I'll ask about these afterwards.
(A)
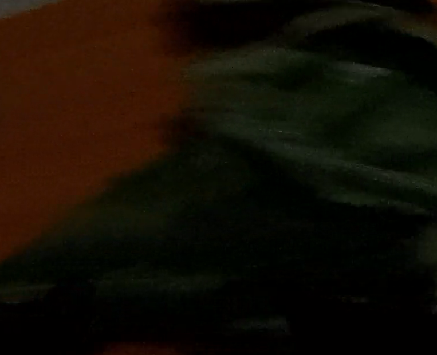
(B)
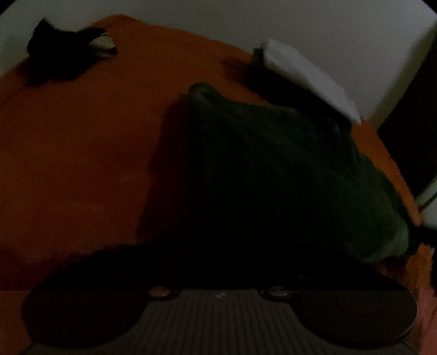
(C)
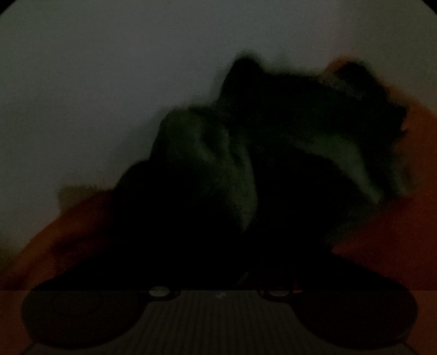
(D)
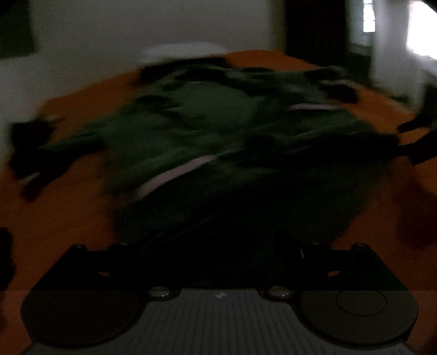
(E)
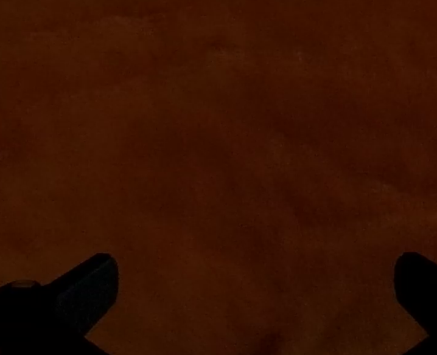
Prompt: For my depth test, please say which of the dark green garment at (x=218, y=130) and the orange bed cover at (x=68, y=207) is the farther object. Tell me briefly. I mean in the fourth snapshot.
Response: The more distant is the dark green garment.

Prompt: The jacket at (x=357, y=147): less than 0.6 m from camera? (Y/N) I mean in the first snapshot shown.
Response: Y

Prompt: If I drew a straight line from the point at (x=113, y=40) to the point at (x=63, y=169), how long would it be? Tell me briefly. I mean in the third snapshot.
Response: The distance is about 0.152 m.

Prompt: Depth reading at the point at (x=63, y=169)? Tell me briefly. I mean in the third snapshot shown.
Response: Close to 0.180 m.

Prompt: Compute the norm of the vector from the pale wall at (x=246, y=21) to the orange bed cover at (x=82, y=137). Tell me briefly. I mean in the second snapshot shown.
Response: I get 0.978 m.

